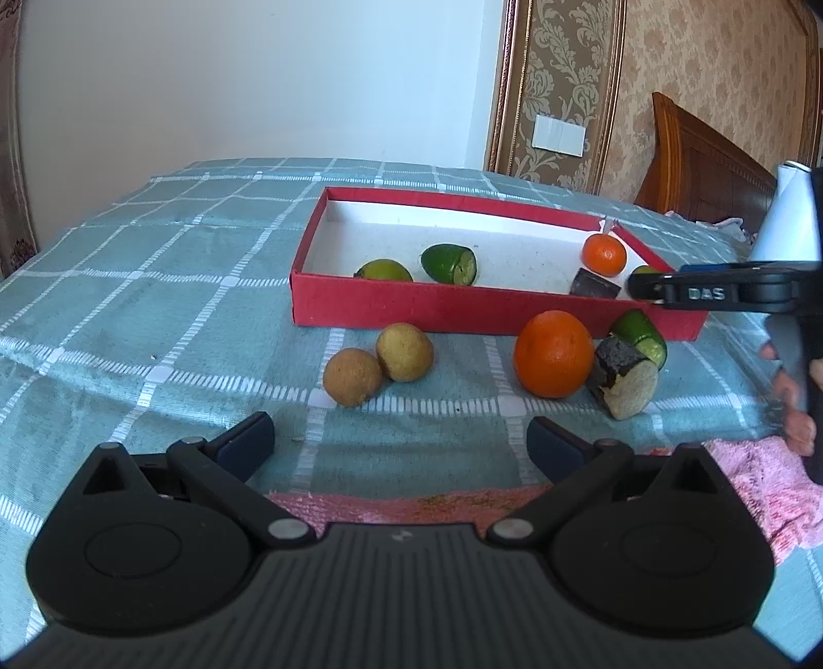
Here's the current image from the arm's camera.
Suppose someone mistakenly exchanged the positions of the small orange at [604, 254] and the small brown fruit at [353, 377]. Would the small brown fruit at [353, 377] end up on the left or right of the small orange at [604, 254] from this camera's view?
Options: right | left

right

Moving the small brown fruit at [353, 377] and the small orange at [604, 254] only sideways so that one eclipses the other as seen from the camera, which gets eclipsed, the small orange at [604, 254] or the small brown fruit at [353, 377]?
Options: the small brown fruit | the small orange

the small orange

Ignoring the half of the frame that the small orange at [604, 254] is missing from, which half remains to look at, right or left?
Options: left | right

right

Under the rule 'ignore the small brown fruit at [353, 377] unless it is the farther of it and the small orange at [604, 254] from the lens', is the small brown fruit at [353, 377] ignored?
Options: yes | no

yes

